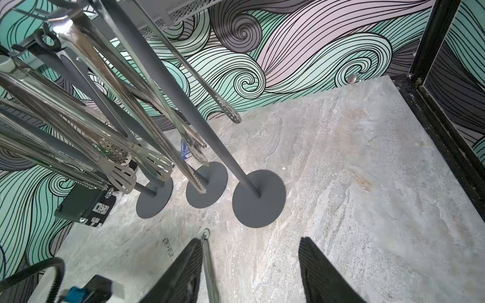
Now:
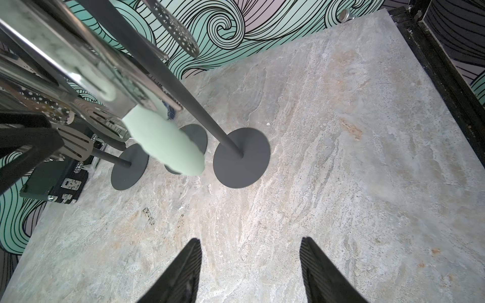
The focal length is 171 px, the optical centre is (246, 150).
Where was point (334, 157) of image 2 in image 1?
[345, 206]
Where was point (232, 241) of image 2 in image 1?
[247, 281]
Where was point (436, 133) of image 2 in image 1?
[441, 193]
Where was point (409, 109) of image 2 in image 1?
[415, 167]
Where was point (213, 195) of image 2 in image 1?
[230, 232]
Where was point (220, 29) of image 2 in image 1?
[245, 83]
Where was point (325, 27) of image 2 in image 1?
[335, 86]
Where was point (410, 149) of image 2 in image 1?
[417, 205]
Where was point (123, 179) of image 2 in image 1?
[147, 208]
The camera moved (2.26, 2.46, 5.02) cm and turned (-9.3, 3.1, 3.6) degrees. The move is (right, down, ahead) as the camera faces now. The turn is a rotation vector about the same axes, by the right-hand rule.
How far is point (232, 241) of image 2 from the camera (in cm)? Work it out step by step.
Same point in image 1: (247, 281)
Lens distortion: small, but non-square pixels can throw off triangulation
Depth by eye ≈ 32.5 cm
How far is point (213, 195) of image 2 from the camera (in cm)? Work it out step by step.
Same point in image 1: (230, 232)
Lens distortion: small
Corrected for the turn = (230, 232) rotated by (9.3, -3.1, -3.6) degrees = (226, 201)
Shift in x = 226 - 213 = 13 px
Pixels from centre = 226 - 246 = -20 px
Depth = (focal length × move right - pixels from centre × move ahead) / shift = (171 × 2.26 - (-20) × 5.02) / 13 = (386.46 - (-100.4)) / 13 = 486.86 / 13 = 37.5 cm
